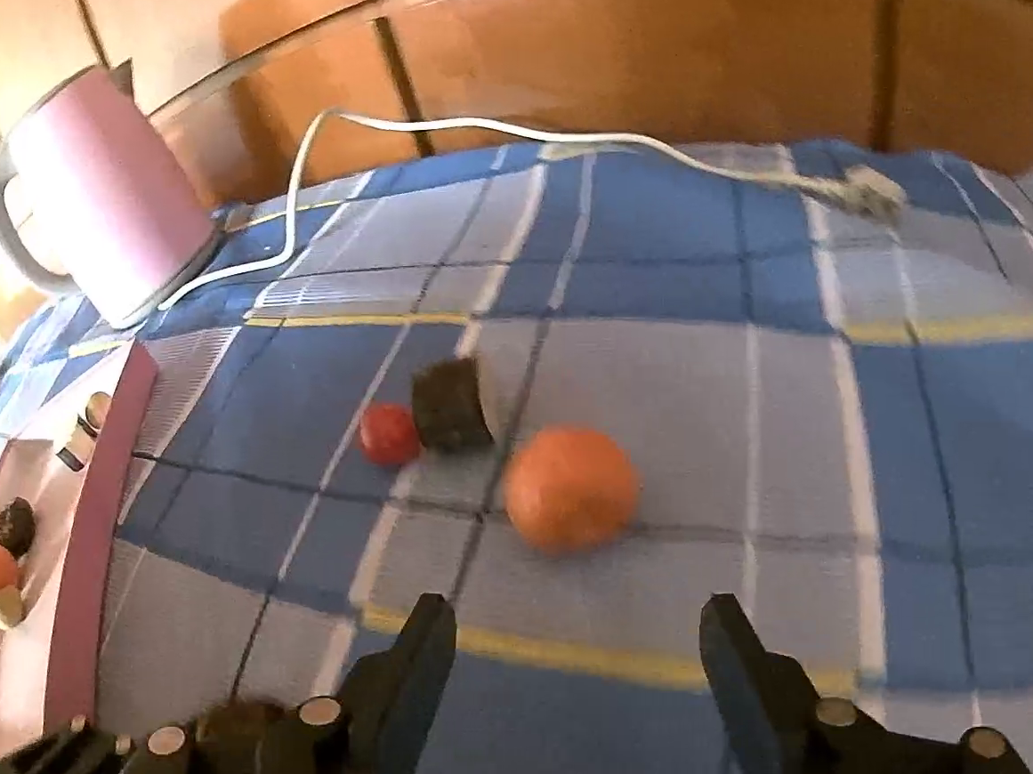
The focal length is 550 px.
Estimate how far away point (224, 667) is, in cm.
16.4
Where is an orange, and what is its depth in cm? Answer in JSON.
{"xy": [573, 489], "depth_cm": 15.7}
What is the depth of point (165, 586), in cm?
18.9
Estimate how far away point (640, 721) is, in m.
0.141
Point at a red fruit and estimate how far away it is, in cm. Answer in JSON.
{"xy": [389, 433], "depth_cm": 20.2}
